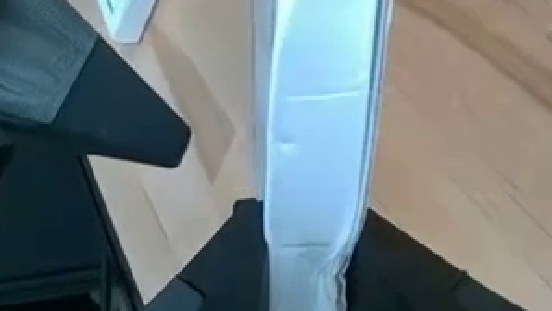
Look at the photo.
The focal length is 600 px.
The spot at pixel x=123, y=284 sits 34.5 cm from the camera.
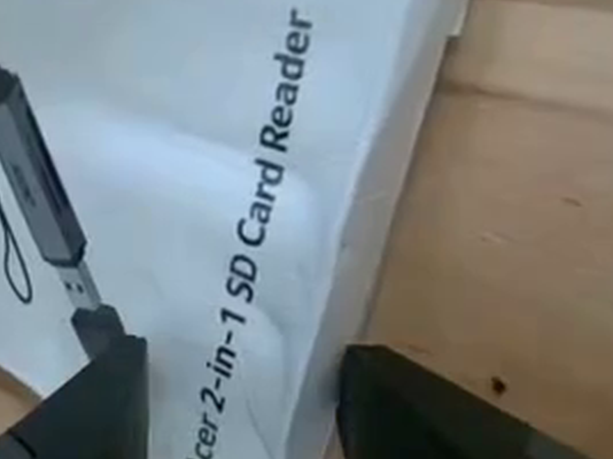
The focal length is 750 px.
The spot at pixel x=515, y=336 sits 9.1 cm from the camera.
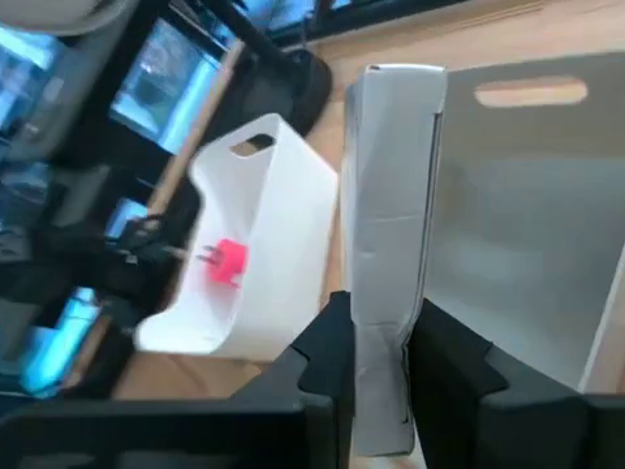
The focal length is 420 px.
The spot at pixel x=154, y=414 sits 3.6 cm from the camera.
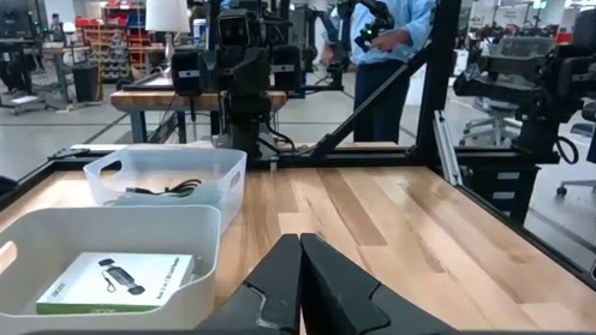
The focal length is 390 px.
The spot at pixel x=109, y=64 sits 462.7 cm from the camera.
